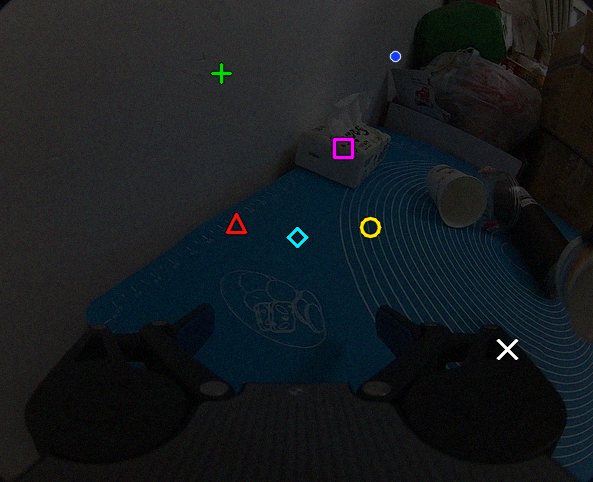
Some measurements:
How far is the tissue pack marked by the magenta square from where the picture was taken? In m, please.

0.312

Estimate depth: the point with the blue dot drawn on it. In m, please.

0.545

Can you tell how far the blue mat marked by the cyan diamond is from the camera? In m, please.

0.250

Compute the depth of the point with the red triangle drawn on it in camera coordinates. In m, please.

0.255

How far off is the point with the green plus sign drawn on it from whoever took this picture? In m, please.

0.203

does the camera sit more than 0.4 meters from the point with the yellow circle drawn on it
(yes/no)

no

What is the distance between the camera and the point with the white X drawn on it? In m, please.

0.069

